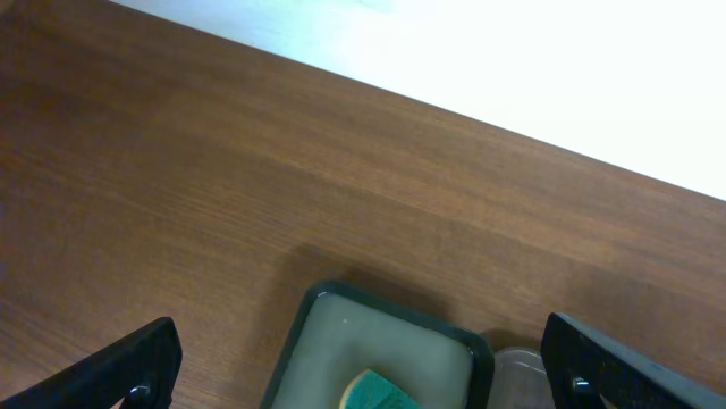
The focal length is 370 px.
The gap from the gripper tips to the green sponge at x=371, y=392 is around 268 mm.
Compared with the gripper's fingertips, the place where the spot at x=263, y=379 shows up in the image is lower.
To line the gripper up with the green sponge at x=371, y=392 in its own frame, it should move 7 mm to the right and 222 mm down.
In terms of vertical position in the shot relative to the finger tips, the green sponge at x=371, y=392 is further down.
